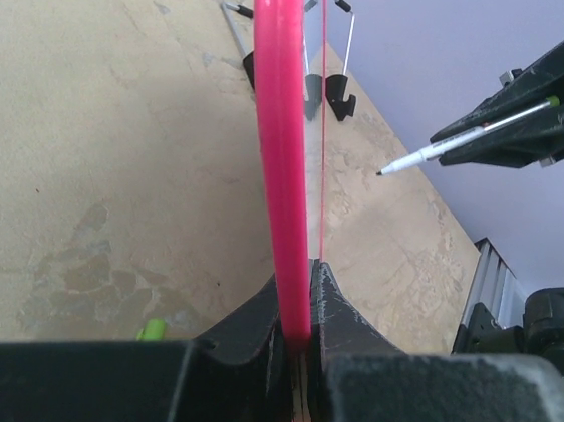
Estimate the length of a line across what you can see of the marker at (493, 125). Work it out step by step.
Physical size ≈ 12.7 cm
Opposite edges: (379, 175), (557, 98)
Size in pixels = √((557 − 379)² + (175 − 98)²) = 194 px
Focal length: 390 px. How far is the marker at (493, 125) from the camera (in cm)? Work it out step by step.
Distance from the camera = focal length × physical size / size in pixels = 390 × 12.7 / 194 = 25.5 cm
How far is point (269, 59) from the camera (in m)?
0.057
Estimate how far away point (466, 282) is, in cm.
61.5
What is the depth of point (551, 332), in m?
0.411
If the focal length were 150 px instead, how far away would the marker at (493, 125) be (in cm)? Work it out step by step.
Distance from the camera = focal length × physical size / size in pixels = 150 × 12.7 / 194 = 9.8 cm
